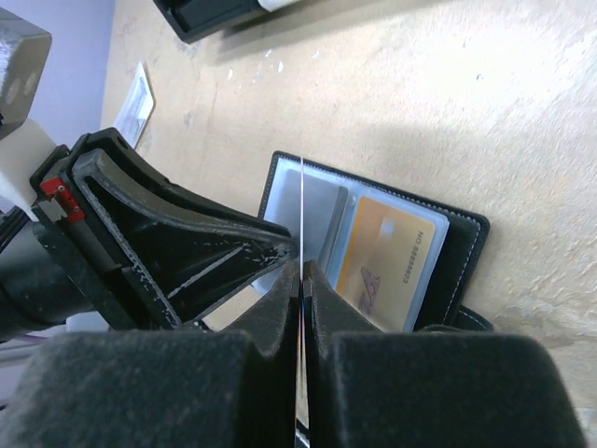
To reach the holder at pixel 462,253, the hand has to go right.
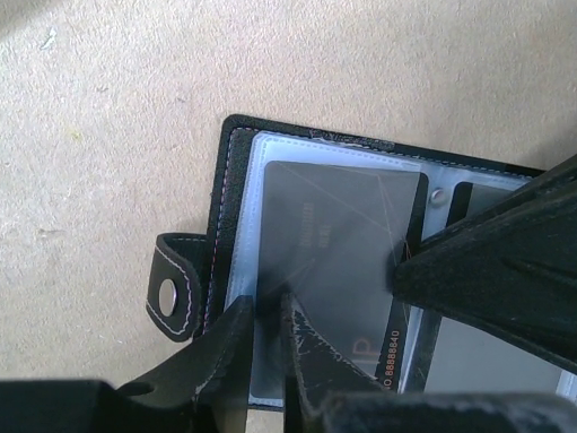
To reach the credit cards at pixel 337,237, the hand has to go right.
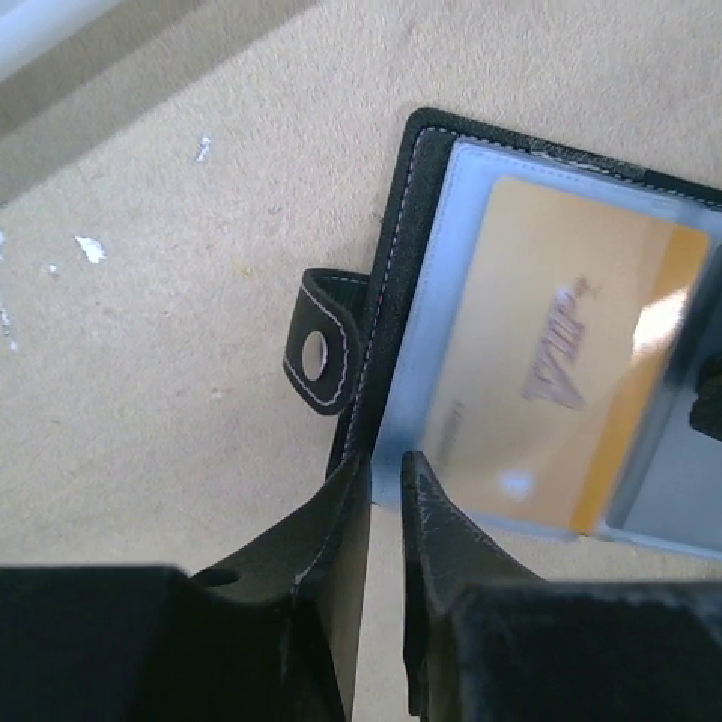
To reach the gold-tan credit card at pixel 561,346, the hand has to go right.
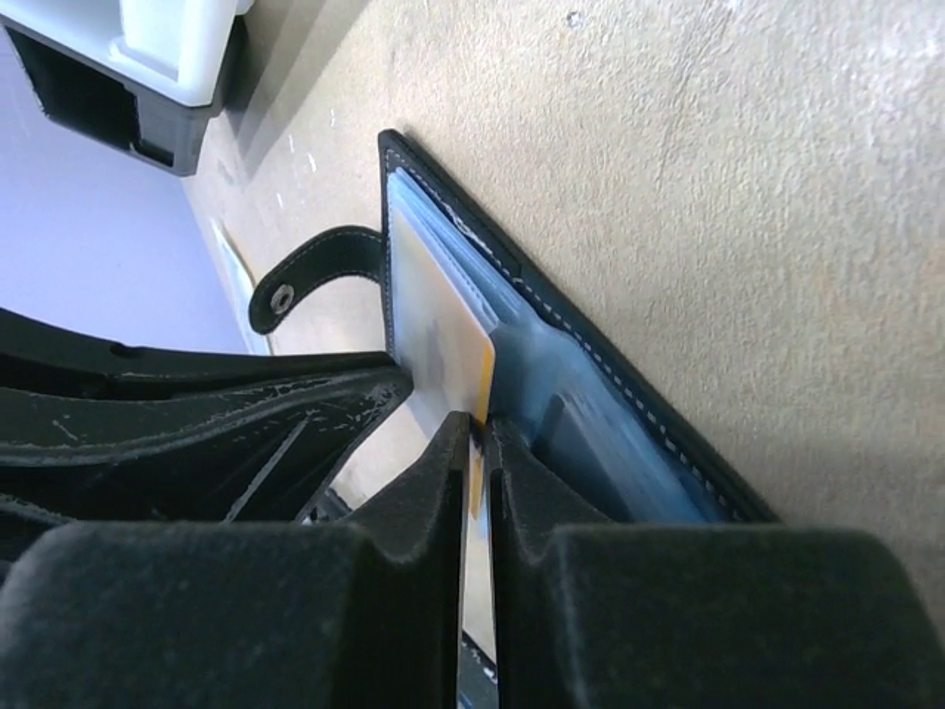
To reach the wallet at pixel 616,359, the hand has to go right.
